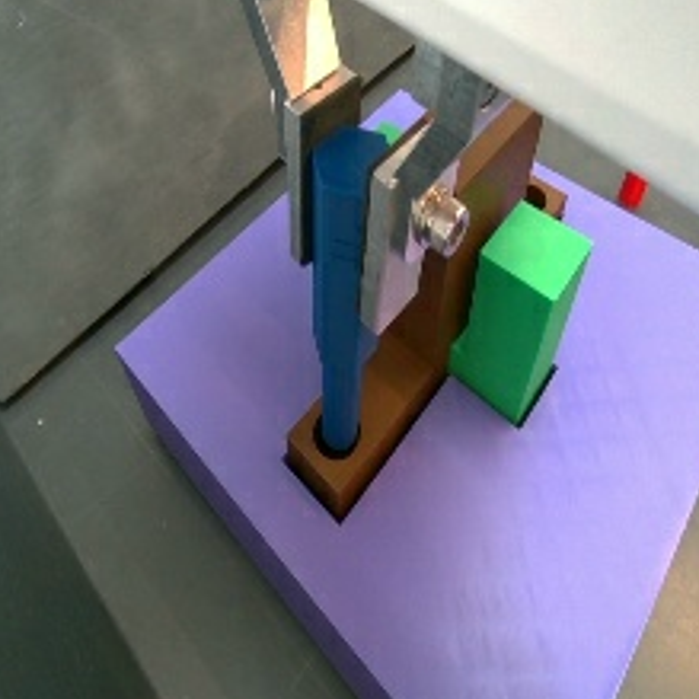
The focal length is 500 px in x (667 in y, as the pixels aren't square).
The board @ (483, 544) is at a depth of 19.0 cm.
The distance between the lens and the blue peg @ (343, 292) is 15.1 cm.
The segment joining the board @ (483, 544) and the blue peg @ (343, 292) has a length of 9.5 cm.
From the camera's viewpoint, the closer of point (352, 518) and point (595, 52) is point (595, 52).
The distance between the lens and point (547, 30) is 6.5 cm.
